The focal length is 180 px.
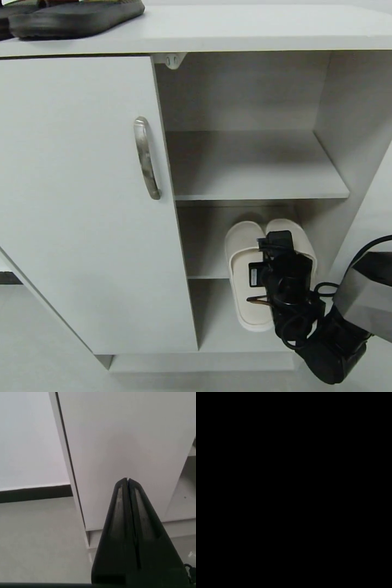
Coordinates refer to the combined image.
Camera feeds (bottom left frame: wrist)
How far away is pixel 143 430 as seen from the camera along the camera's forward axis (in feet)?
0.78

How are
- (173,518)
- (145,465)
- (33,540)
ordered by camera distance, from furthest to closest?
1. (33,540)
2. (173,518)
3. (145,465)

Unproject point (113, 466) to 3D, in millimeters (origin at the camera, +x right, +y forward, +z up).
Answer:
(24, 280, 37)

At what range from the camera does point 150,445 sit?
0.26m

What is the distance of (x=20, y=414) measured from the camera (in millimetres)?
429

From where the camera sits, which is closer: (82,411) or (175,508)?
(82,411)

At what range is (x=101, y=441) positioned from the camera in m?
0.24

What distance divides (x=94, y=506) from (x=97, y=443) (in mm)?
142

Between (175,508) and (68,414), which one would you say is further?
(175,508)

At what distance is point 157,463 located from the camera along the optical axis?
0.28 meters

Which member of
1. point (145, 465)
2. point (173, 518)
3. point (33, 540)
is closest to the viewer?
point (145, 465)

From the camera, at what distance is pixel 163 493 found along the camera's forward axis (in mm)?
342

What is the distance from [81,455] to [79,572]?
0.34 m

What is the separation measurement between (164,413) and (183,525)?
0.41 meters

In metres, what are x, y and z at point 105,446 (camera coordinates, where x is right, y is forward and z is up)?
(0.010, 0.252, 0.061)

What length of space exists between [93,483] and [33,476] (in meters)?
0.31

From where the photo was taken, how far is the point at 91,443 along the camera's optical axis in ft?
0.81

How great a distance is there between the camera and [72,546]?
514 millimetres

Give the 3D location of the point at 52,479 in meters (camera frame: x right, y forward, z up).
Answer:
(-0.141, 0.569, 0.033)

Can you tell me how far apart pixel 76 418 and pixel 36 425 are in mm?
268

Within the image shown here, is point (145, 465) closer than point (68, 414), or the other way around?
point (68, 414)

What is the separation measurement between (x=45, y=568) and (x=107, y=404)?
43.8 centimetres

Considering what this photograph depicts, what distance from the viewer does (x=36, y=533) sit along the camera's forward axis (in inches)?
21.52
